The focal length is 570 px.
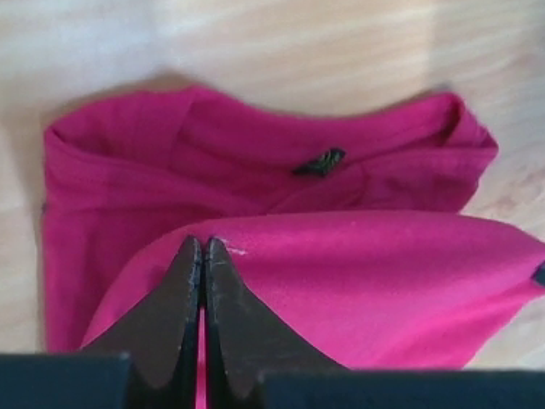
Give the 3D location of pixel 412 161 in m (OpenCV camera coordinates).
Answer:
(0.067, -0.021, 0.284)

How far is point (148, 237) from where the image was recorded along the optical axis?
0.217m

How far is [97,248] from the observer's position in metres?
0.209

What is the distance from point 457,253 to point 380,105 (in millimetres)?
77

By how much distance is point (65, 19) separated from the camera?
177mm

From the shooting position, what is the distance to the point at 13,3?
16.7 cm

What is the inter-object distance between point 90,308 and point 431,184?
0.179 m

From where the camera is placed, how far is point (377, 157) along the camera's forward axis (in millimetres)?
276

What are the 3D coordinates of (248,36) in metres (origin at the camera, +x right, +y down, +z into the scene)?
(-0.009, -0.066, 0.219)

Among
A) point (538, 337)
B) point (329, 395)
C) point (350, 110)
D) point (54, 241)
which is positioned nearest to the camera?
point (329, 395)

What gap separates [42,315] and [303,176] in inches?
4.91

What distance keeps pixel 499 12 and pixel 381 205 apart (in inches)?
4.57

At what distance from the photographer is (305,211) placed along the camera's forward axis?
0.256 metres

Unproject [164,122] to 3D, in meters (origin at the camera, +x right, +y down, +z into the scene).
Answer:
(-0.040, -0.031, 0.207)

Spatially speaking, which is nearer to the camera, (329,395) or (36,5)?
(329,395)

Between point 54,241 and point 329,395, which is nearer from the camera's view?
point 329,395

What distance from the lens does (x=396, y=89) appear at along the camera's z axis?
0.275 m

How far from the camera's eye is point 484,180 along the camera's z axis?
34.4 cm

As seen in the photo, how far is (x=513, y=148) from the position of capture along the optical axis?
347mm

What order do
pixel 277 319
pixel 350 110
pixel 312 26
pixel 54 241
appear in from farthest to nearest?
pixel 350 110 > pixel 312 26 > pixel 54 241 > pixel 277 319

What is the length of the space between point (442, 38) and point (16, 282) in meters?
0.222

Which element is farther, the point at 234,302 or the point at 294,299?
the point at 294,299

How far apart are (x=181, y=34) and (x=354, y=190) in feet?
0.371
